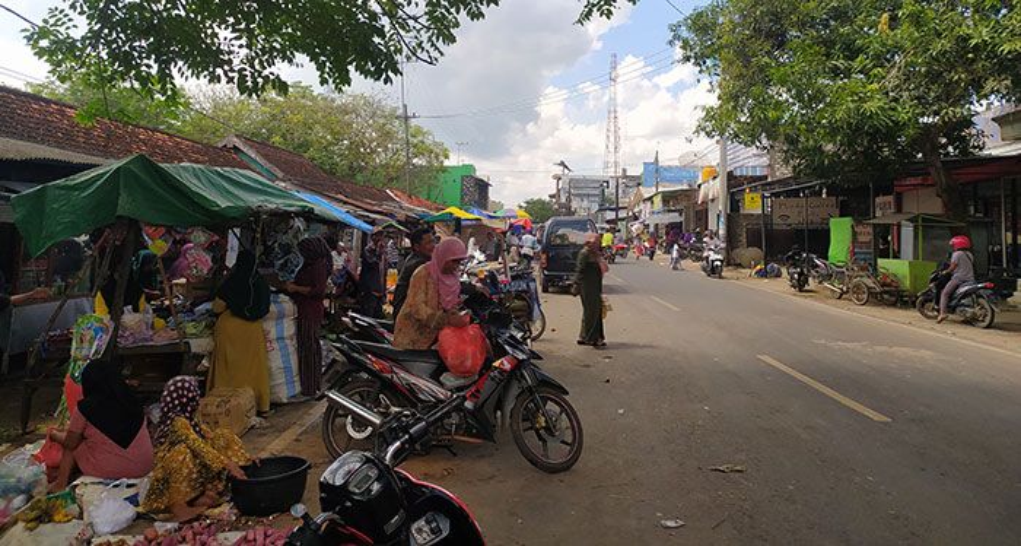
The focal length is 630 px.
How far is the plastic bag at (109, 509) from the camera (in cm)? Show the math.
Edge pixels: (113, 483), (113, 534)
Physical size ≈ 29.5 cm
Size in the image = 534 − 483 = 51 px
Depth = focal length × physical size / size in the image = 630 × 29.5 / 51 = 364.4 cm
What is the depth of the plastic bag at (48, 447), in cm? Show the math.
Edge pixels: (62, 429), (44, 466)
Physical size ≈ 28.2 cm
Size in the image = √((62 − 44)² + (466 − 429)²) = 41 px
Depth = focal length × physical size / size in the image = 630 × 28.2 / 41 = 433.3 cm
